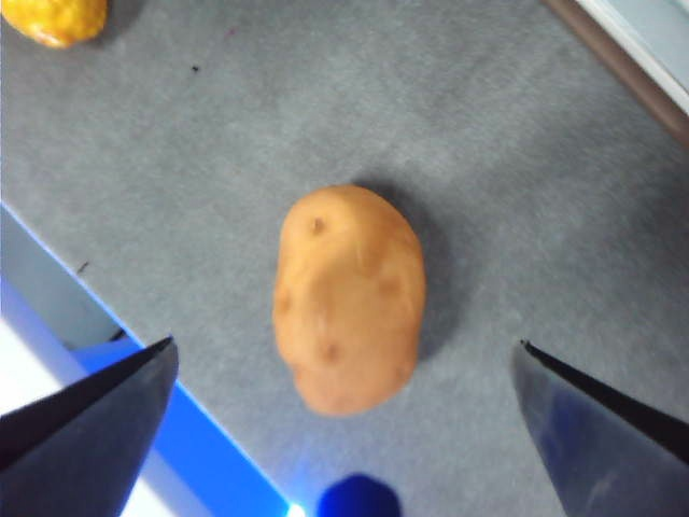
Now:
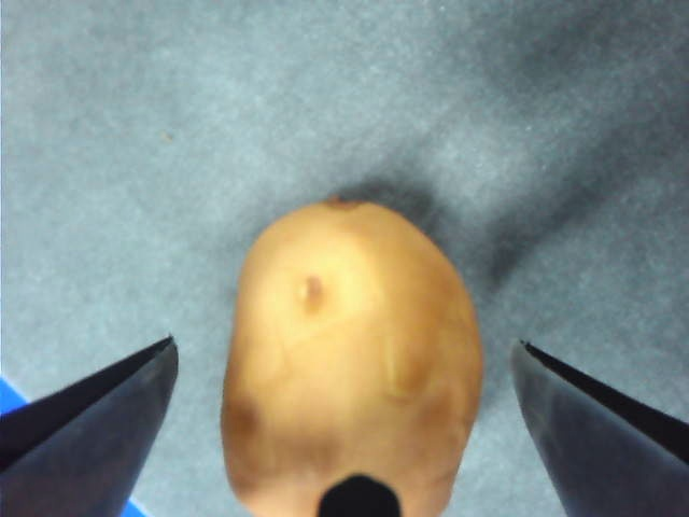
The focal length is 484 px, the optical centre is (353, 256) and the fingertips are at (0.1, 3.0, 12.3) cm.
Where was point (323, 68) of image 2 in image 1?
[321, 121]
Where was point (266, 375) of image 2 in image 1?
[295, 273]
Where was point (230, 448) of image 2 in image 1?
[278, 323]
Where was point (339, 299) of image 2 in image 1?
[331, 227]
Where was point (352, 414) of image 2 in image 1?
[339, 283]
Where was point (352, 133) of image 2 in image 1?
[341, 155]
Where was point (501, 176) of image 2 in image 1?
[434, 168]
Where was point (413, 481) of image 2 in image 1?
[380, 324]
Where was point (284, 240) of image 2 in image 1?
[302, 205]
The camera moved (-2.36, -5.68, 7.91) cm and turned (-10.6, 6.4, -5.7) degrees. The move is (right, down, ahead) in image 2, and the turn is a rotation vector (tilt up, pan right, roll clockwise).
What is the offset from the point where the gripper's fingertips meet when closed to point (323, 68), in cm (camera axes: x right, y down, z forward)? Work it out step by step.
Same point in image 1: (321, 121)
Lens distortion: small
Without the rotation = (321, 121) rotated by (10.6, -6.4, 5.7) degrees = (281, 10)
Parallax in y = 10 - 68 = -58 px
Pixels from centre = 10 - 256 = -246 px
Depth = (focal length * move down - pixels from centre * move ahead) / parallax = (484 * (-5.68) - (-246) * 7.91) / (-58) = (-2749.12 - (-1945.86)) / (-58) = -803.26 / (-58) = 13.8 cm
Right of the camera = (x - centre x) * depth / focal length = (323 - 353) * 13.8 / 484 = -0.9 cm
Down from the camera = (y - centre y) * depth / focal length = (68 - 256) * 13.8 / 484 = -5.4 cm
Offset = (right, down, depth) - fingertips = (-0.9, -5.4, 13.8) - (0.1, 3.0, 12.3) = (-1.0, -8.4, 1.5) cm
Between the fingers? no
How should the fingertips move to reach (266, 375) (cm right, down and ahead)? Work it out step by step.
Same point in image 1: (295, 273)
Lens distortion: small
Without the rotation = (295, 273) rotated by (10.6, -6.4, 5.7) degrees = (241, 174)
Parallax in y = 174 - 375 = -201 px
Pixels from centre = 174 - 256 = -82 px
Depth = (focal length * move down - pixels from centre * move ahead) / parallax = (484 * (-5.68) - (-82) * 7.91) / (-201) = (-2749.12 - (-648.62)) / (-201) = -2100.5 / (-201) = 10.5 cm
Right of the camera = (x - centre x) * depth / focal length = (266 - 353) * 10.5 / 484 = -1.9 cm
Down from the camera = (y - centre y) * depth / focal length = (375 - 256) * 10.5 / 484 = 2.6 cm
Offset = (right, down, depth) - fingertips = (-1.9, 2.6, 10.5) - (0.1, 3.0, 12.3) = (-2.0, -0.4, -1.8) cm
Between the fingers? maybe
